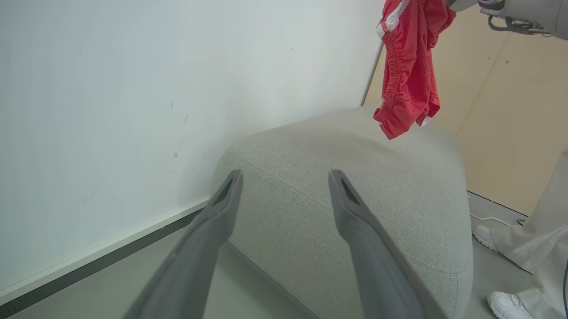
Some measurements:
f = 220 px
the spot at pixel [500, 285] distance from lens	28 in
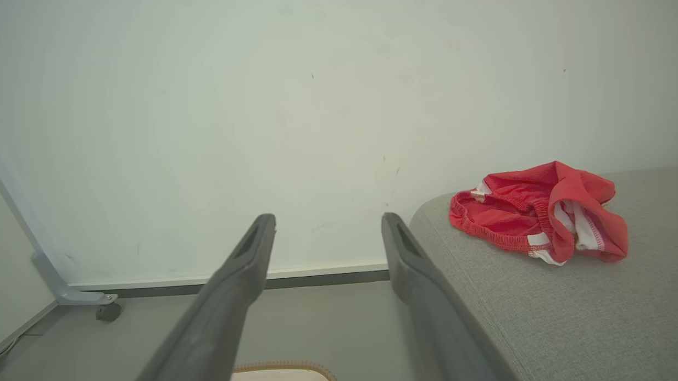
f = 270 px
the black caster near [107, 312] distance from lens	29 in
